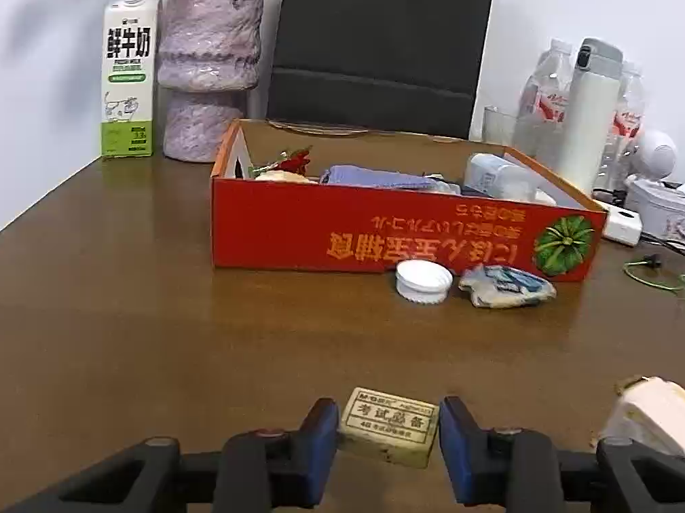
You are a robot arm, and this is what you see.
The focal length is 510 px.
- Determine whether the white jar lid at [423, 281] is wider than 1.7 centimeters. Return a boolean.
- true
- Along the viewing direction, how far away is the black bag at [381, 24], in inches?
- 21.8 inches
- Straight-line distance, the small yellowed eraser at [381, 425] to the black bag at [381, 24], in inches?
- 21.2 inches
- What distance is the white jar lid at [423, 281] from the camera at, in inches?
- 14.3 inches
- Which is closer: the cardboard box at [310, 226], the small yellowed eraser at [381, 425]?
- the small yellowed eraser
